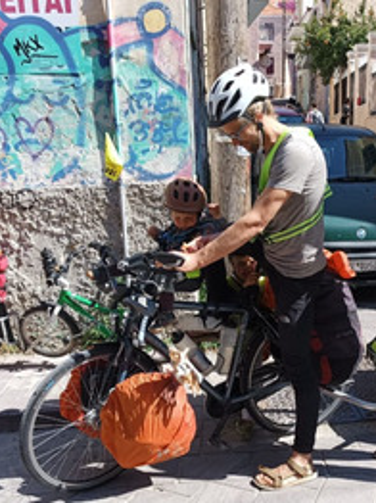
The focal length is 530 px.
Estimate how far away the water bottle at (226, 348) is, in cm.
286.5
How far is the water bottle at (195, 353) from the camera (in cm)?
274.6
